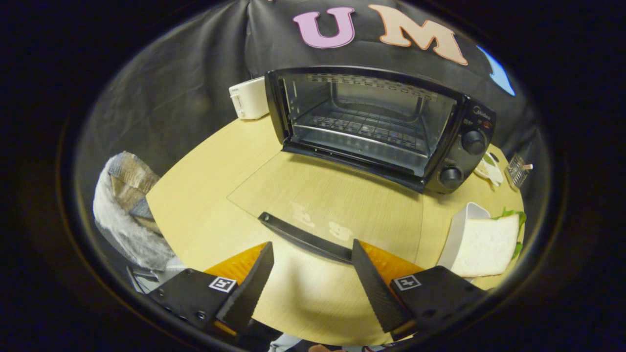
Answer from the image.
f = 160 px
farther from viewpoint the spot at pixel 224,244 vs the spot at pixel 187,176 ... The spot at pixel 187,176.
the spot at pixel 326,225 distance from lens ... 0.221 meters.
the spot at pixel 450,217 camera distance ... 0.192 meters.
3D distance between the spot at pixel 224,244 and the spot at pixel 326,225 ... 0.168 meters.
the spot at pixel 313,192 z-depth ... 0.263 meters.
